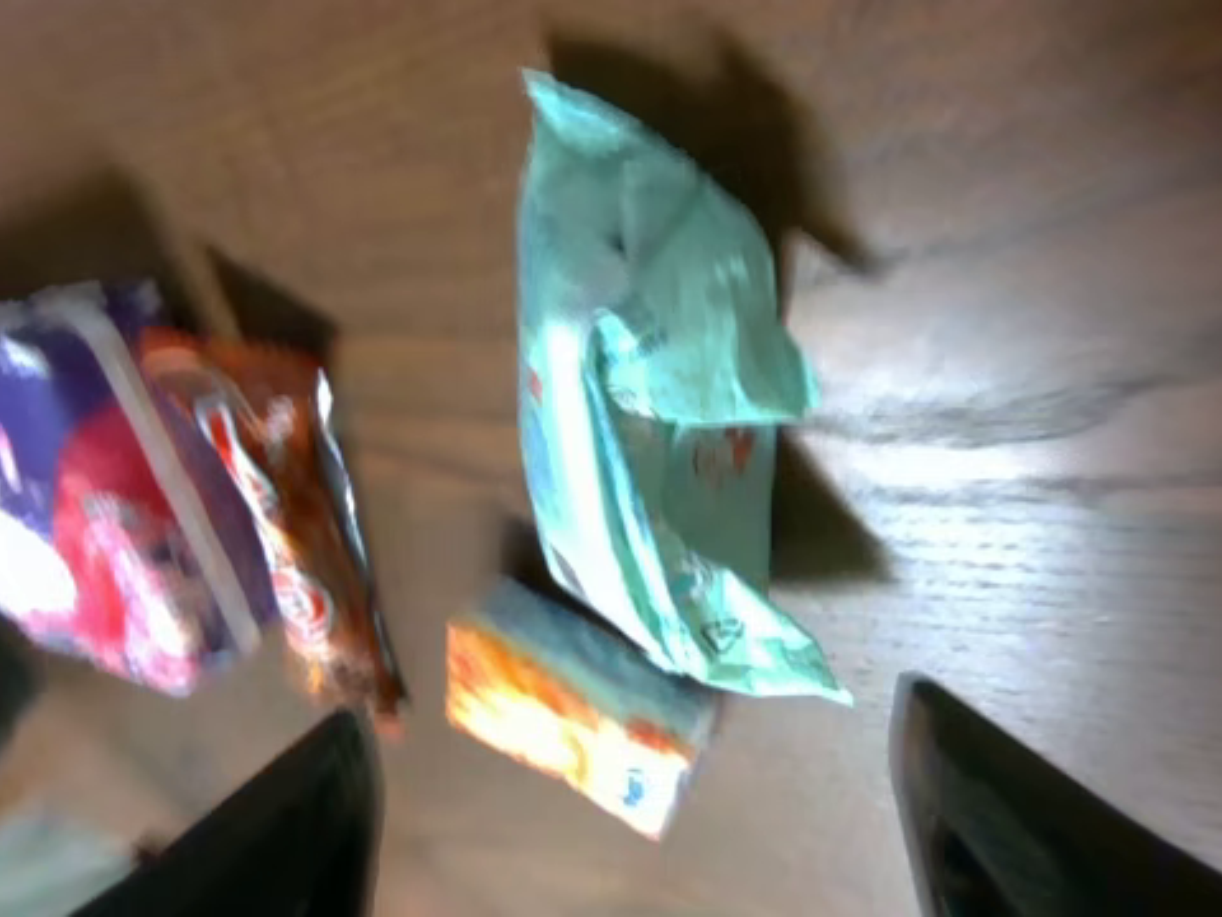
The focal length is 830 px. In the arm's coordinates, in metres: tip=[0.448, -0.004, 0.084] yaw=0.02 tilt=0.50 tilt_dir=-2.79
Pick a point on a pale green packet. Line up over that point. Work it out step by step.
Pale green packet: at (665, 373)
Spot straight below the gripper: (827, 404)
Offset right in the image ≈ -0.019 m
Offset up in the image ≈ 0.020 m
Image right, in the arm's axes = (cos(yaw), sin(yaw)) = (cos(0.02), sin(0.02)) = (1.000, 0.020)
Image up, in the arm's axes = (-sin(yaw), cos(yaw)) = (-0.020, 1.000)
Move = offset right × image right + offset up × image up = -0.019 × (1.000, 0.020) + 0.020 × (-0.020, 1.000) = (-0.019, 0.020) m
Target = tip + move = (0.448, -0.004) + (-0.019, 0.020) = (0.429, 0.016) m
Distance to move = √((-0.019)² + 0.020²) = 0.028 m
Already lined up (within 0.02 m)? 0.028 ≥ 0.02, so no
